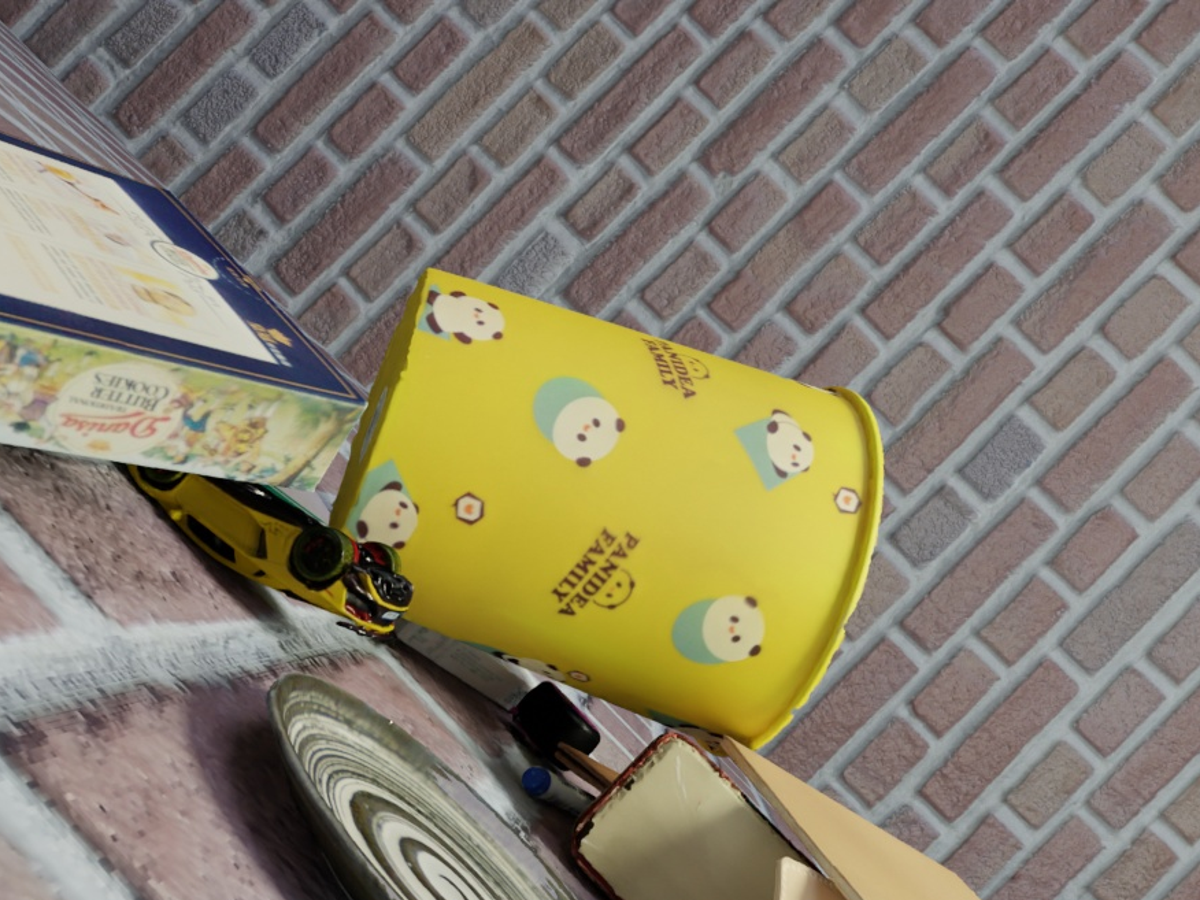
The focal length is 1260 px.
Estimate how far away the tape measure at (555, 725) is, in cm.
81.1
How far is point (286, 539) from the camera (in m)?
0.542
